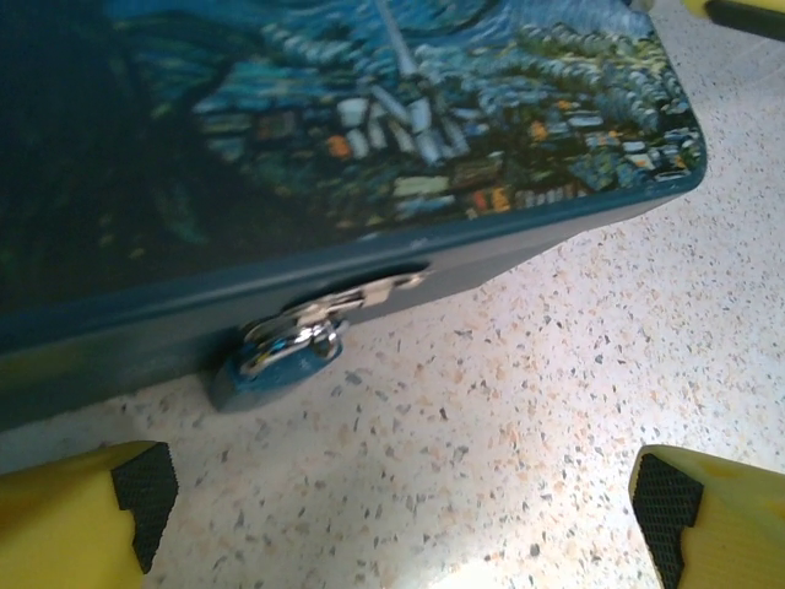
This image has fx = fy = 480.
**Question:** Where is the padlock at column 276, row 365 left-right relative to the gripper fingers, and how far? Round it.
**Answer:** The TCP must translate sideways to align with the padlock at column 276, row 365, by 2 cm to the left.

**Question:** how far is the padlock at column 276, row 365 off the gripper line vertically in the hand cam
Round it.
**Answer:** From the hand camera's perspective, the padlock at column 276, row 365 is offset from the gripper centerline by 2 cm up.

**Question:** Question for the scene: gripper goes 2 cm ahead in its facing direction — is the padlock at column 276, row 365 still beyond it? (yes/no)
**Answer:** No.

